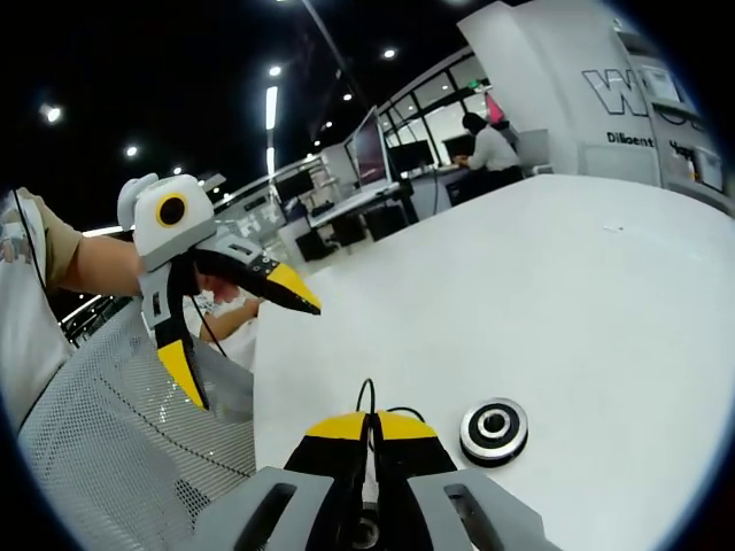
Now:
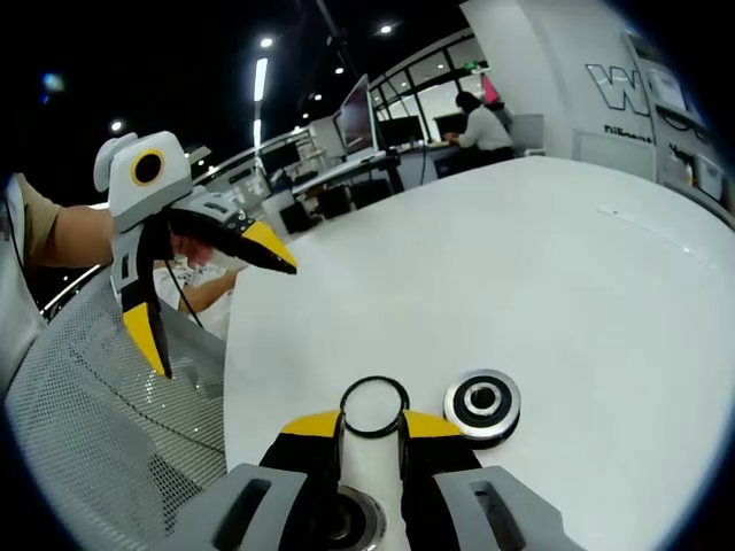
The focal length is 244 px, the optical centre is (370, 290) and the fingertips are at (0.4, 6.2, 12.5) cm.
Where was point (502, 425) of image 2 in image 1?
[511, 446]
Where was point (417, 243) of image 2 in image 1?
[432, 277]
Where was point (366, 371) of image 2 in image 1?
[388, 402]
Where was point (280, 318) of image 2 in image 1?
[306, 352]
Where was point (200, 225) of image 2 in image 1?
[226, 266]
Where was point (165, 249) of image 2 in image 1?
[192, 286]
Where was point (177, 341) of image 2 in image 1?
[209, 373]
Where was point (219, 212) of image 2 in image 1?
[244, 254]
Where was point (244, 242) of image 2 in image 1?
[269, 284]
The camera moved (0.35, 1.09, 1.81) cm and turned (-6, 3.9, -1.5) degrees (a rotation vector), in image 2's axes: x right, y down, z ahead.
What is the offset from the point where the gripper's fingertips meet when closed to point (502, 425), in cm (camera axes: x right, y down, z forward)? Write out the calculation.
Match in image 1: (511, 446)
Lens distortion: too large to triangulate
Depth by eye ≈ 9.2 cm
Right of the camera ≈ 6.4 cm
Down from the camera ≈ 6.6 cm
Offset = (right, down, depth) - fingertips = (6.4, 6.6, 9.2) - (0.4, 6.2, 12.5) = (6.0, 0.4, -3.3) cm
Between the fingers? no
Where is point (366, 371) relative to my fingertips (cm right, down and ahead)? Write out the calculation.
Match in image 1: (388, 402)
Lens distortion: small
With the camera's turn undone = (388, 402) rotated by (6, -3.9, 1.5) degrees = (368, 372)
Disparity in x = 368 - 366 = 2 px, too small to triangulate
Depth by eye ≈ 17.2 cm
Right of the camera ≈ -0.3 cm
Down from the camera ≈ 5.9 cm
Offset = (right, down, depth) - fingertips = (-0.3, 5.9, 17.2) - (0.4, 6.2, 12.5) = (-0.7, -0.3, 4.7) cm
Between the fingers? no
